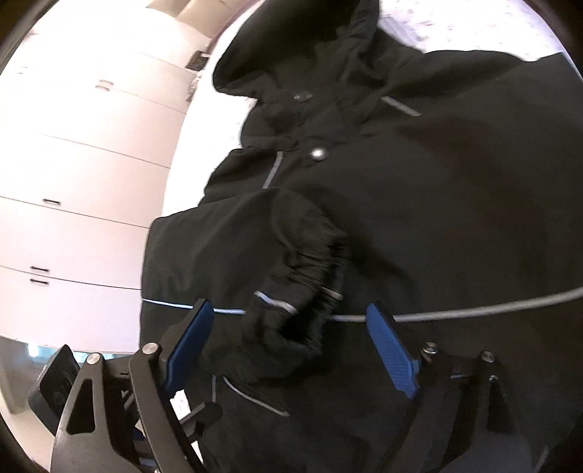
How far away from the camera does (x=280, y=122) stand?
10.46 inches

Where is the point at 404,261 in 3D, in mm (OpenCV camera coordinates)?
(94, 15, 168)

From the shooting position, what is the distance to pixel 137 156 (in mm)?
1159

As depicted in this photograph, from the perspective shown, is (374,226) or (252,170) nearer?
(374,226)

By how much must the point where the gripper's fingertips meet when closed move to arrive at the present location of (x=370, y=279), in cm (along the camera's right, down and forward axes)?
(6.8, -0.6, 5.4)

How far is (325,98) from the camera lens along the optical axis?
22.2 centimetres

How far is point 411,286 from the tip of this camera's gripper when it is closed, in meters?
0.102

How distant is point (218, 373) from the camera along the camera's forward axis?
216 millimetres

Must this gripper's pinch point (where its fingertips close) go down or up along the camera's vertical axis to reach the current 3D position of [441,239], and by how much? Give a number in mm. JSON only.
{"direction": "up", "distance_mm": 39}

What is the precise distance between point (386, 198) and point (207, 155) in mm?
479

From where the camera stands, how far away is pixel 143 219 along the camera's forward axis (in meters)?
1.162

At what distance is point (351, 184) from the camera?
0.205 m

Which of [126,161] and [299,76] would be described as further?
[126,161]

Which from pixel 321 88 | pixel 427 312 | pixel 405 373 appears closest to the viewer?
pixel 405 373

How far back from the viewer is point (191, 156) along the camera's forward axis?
1.987 feet

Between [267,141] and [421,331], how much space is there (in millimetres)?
277

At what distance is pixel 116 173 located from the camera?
1.042 metres

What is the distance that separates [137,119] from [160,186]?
0.582 m

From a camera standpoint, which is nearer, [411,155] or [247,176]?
[411,155]

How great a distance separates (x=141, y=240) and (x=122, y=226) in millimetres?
155

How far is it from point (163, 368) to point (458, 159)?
0.762 ft

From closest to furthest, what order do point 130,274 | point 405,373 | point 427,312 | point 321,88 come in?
1. point 405,373
2. point 427,312
3. point 321,88
4. point 130,274

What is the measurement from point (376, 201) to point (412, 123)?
0.085 m

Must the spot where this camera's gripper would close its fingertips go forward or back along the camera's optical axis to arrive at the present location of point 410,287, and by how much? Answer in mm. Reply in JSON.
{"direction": "forward", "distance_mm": 31}

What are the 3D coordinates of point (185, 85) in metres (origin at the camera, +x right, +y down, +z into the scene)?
(-0.911, -1.379, 1.440)

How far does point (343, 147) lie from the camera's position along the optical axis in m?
0.212

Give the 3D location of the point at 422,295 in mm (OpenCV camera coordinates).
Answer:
(105, 41, 152)
